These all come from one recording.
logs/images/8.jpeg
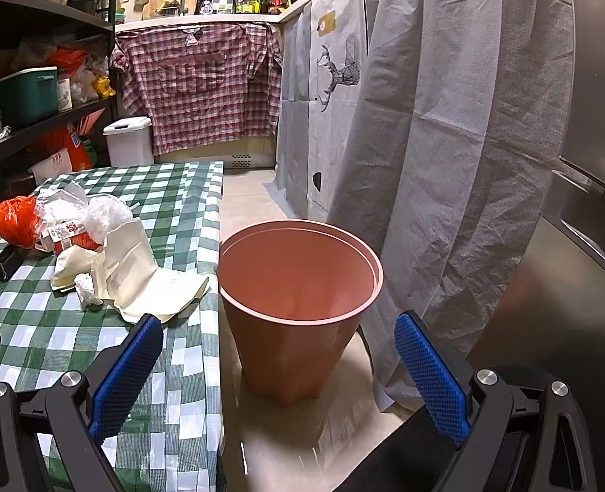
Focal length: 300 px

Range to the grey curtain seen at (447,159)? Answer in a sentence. The distance from the camera to the grey curtain seen at (447,159) is 0.355 m.
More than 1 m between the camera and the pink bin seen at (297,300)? no
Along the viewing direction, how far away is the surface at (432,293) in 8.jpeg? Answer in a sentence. The surface at (432,293) in 8.jpeg lies at roughly 0.394 m from the camera.
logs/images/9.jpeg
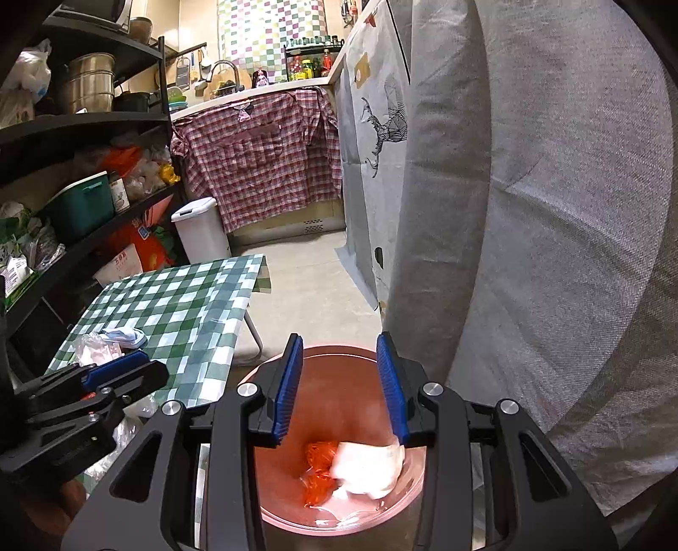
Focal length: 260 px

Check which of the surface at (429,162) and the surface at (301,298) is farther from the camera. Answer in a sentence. Comparing the surface at (429,162) with the surface at (301,298), the object at greater depth is the surface at (301,298).
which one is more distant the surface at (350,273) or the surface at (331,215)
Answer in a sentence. Measured from the camera, the farther of the surface at (350,273) and the surface at (331,215) is the surface at (331,215).
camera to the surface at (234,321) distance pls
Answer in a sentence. The range from the camera to the surface at (234,321) is 0.363 m.
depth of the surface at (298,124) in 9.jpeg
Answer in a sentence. The range from the camera to the surface at (298,124) in 9.jpeg is 1.049 m.
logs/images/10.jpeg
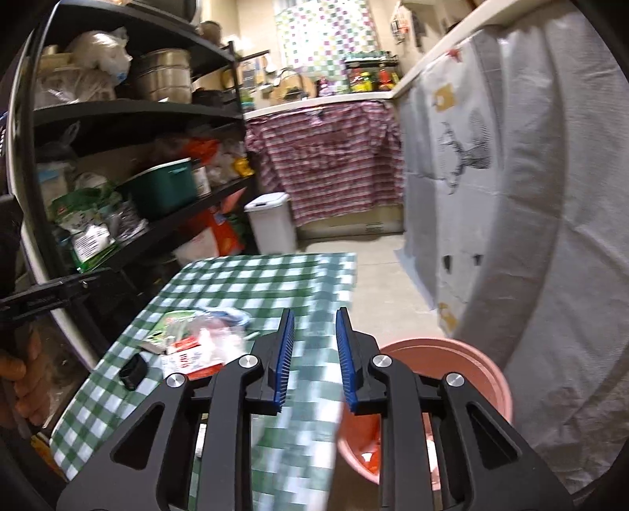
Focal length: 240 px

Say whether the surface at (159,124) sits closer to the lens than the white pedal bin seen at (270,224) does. yes
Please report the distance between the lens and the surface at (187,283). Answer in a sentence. Relative to the camera, the surface at (187,283) sits at a depth of 0.564 m.
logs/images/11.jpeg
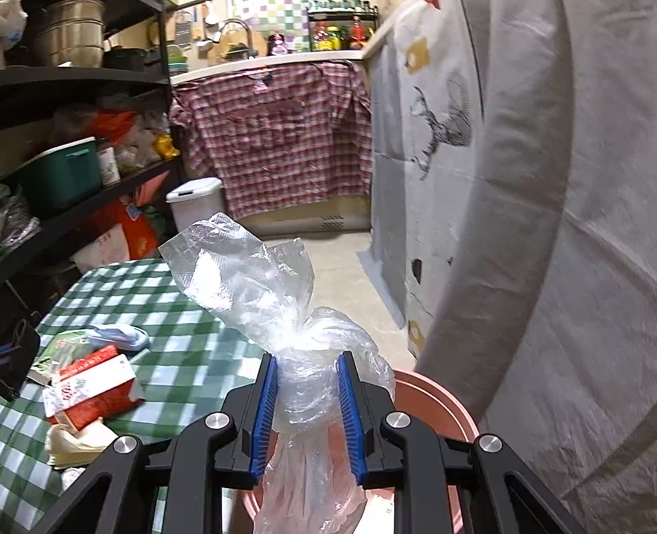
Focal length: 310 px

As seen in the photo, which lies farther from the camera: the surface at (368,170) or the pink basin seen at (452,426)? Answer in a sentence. Of the surface at (368,170) and the pink basin seen at (452,426), the more distant from the viewpoint is the surface at (368,170).
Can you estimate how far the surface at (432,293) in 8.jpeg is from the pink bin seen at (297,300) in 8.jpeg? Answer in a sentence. The distance separating the pink bin seen at (297,300) in 8.jpeg and the surface at (432,293) in 8.jpeg is roughly 0.279 m.
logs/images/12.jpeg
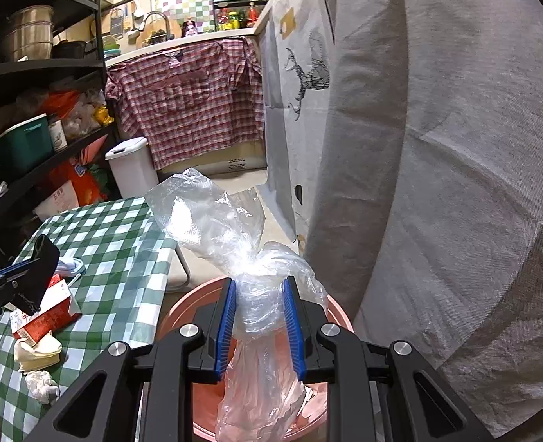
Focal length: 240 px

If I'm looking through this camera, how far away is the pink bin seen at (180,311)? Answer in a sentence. The pink bin seen at (180,311) has a depth from the camera of 0.306 m.
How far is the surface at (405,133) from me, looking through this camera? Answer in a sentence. Measured from the camera, the surface at (405,133) is 0.225 m away.
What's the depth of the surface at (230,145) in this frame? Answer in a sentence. The photo places the surface at (230,145) at a depth of 1.206 m.
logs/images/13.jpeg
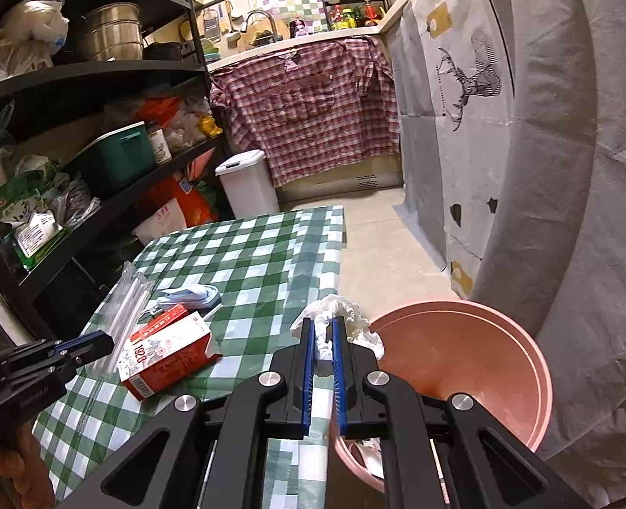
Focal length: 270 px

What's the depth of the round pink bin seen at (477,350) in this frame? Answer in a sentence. The round pink bin seen at (477,350) is at a depth of 0.306 m.
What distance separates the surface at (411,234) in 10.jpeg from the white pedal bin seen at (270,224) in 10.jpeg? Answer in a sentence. As the crow flies, the surface at (411,234) in 10.jpeg to the white pedal bin seen at (270,224) in 10.jpeg is 0.677 m.
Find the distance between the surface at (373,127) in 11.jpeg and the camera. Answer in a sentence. Measured from the camera, the surface at (373,127) in 11.jpeg is 1.079 m away.
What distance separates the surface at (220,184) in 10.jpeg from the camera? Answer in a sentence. The surface at (220,184) in 10.jpeg has a depth from the camera of 1.063 m.
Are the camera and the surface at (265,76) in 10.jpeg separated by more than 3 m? no
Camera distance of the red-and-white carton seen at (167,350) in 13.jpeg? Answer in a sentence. The depth of the red-and-white carton seen at (167,350) in 13.jpeg is 0.244 m.
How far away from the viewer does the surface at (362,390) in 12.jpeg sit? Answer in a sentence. From where the picture was taken, the surface at (362,390) in 12.jpeg is about 0.049 m away.
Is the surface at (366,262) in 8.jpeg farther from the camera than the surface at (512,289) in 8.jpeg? yes
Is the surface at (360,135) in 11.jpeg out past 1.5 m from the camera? no
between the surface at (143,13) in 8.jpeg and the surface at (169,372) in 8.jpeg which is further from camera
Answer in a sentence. Of the surface at (143,13) in 8.jpeg and the surface at (169,372) in 8.jpeg, the one with the larger depth is the surface at (143,13) in 8.jpeg.
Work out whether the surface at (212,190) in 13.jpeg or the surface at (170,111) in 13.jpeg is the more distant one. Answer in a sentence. Of the surface at (212,190) in 13.jpeg and the surface at (170,111) in 13.jpeg, the camera is farther from the surface at (212,190) in 13.jpeg.
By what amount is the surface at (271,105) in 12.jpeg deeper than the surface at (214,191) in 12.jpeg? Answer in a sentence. The depth of the surface at (271,105) in 12.jpeg exceeds that of the surface at (214,191) in 12.jpeg by 0.670 m.
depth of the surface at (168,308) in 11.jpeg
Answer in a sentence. The surface at (168,308) in 11.jpeg lies at roughly 0.434 m from the camera.
